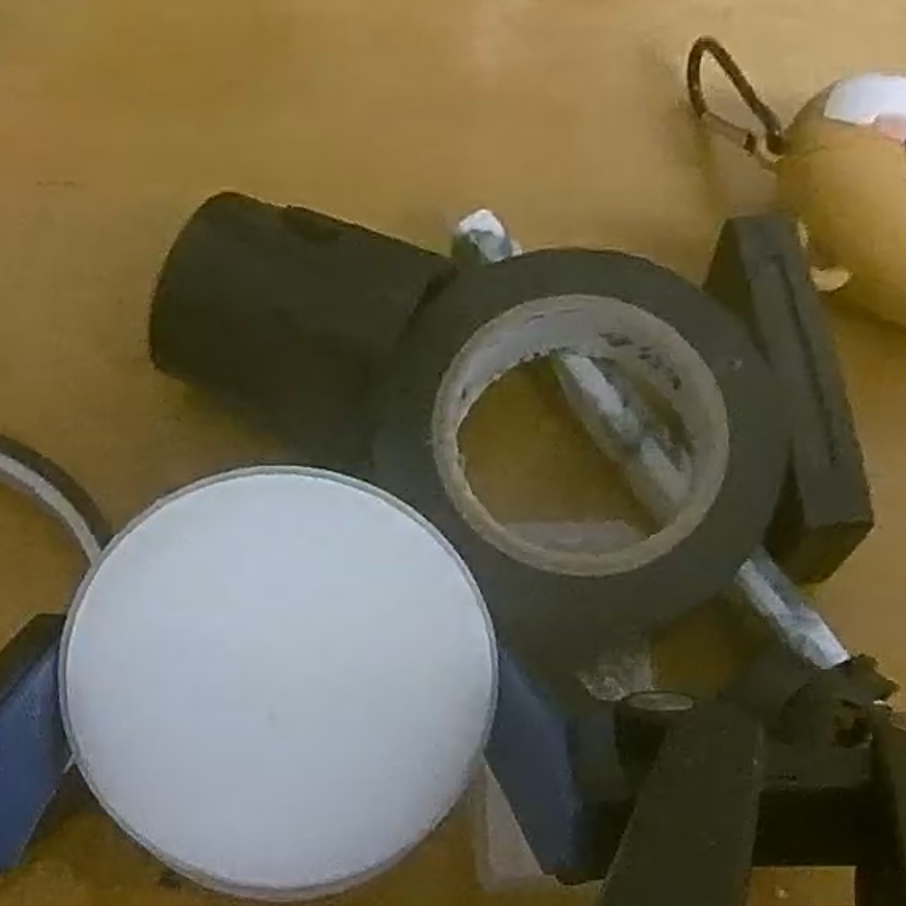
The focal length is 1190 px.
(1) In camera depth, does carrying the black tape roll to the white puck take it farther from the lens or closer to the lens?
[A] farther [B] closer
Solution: B
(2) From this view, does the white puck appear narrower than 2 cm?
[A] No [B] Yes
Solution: A
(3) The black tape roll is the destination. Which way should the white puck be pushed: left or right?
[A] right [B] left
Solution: A
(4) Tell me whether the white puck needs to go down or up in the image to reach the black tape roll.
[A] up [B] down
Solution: A
